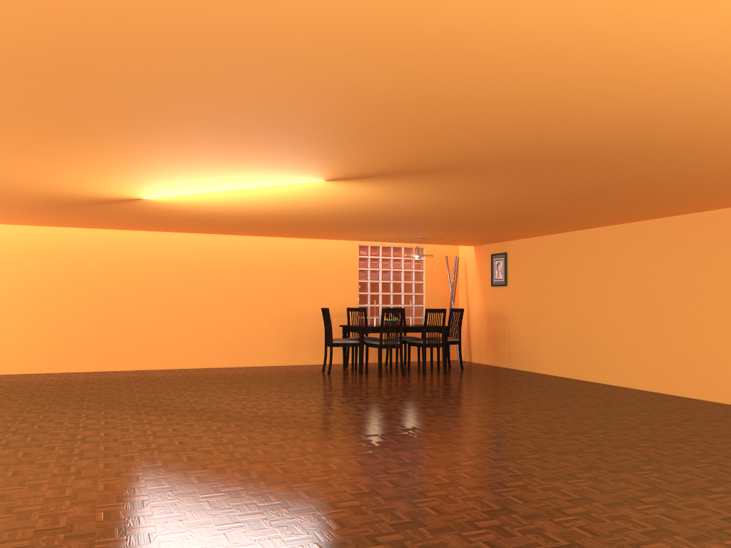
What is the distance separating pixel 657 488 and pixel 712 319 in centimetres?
328

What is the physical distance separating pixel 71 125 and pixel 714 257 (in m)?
5.27

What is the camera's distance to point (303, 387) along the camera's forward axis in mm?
6406

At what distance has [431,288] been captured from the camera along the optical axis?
31.4 feet

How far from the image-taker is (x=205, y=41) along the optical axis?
6.83ft

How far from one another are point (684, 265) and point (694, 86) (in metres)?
3.93

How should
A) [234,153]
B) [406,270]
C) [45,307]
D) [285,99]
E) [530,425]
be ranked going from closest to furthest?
[285,99], [234,153], [530,425], [45,307], [406,270]

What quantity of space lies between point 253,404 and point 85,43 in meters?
3.74

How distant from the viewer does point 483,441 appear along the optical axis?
395 cm

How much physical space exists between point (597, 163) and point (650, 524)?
2.17m

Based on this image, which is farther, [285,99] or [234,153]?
[234,153]

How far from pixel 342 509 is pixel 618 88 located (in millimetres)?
2039

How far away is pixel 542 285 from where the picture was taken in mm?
7900

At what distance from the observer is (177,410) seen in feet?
16.4

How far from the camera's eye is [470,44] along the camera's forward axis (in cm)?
210

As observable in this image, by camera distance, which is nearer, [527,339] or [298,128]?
[298,128]

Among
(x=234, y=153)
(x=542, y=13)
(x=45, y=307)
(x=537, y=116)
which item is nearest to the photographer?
(x=542, y=13)

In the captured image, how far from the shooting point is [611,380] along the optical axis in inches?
267

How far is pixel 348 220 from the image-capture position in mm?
6579

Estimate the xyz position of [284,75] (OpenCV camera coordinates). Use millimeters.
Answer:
(-306, -750, 2389)

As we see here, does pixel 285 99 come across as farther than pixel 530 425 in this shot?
No

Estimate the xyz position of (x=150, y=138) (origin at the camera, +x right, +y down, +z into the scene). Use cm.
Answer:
(-113, -71, 333)

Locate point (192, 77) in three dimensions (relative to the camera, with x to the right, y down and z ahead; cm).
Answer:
(-66, -75, 242)
